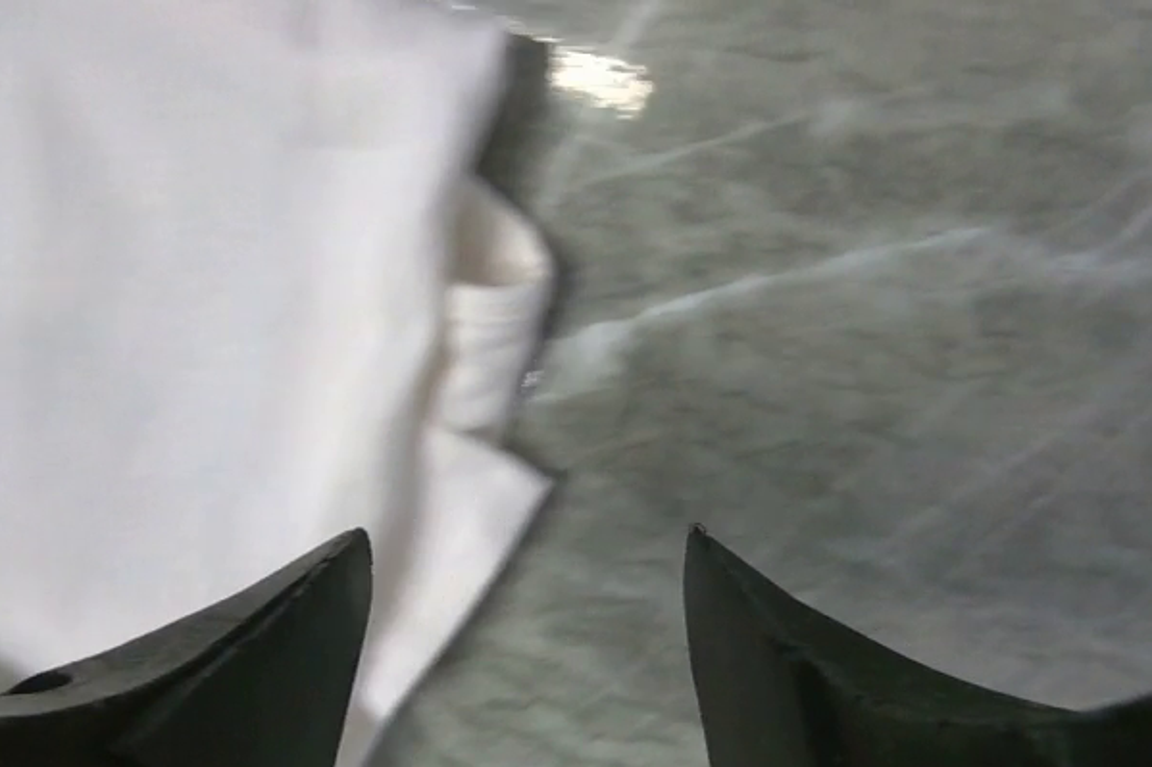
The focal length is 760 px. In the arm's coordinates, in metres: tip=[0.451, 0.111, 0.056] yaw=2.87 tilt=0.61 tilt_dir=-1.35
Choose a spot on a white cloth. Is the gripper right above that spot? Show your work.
White cloth: pixel (231, 302)
Spot straight below the gripper: (582, 482)
Offset right in the picture ≈ -0.083 m
Offset up in the picture ≈ 0.042 m
Picture right, in the arm's axes = (cos(yaw), sin(yaw)) = (cos(2.87), sin(2.87)) = (-0.963, 0.268)
Picture up, in the arm's axes = (-sin(yaw), cos(yaw)) = (-0.268, -0.963)
Move = offset right × picture right + offset up × picture up = -0.083 × (-0.963, 0.268) + 0.042 × (-0.268, -0.963) = (0.069, -0.063) m
Target = tip + move = (0.451, 0.111) + (0.069, -0.063) = (0.520, 0.048) m
Distance to move = √(0.069² + (-0.063)²) = 0.093 m
Lined up (within 0.02 m)? 0.093 ≥ 0.02, so no
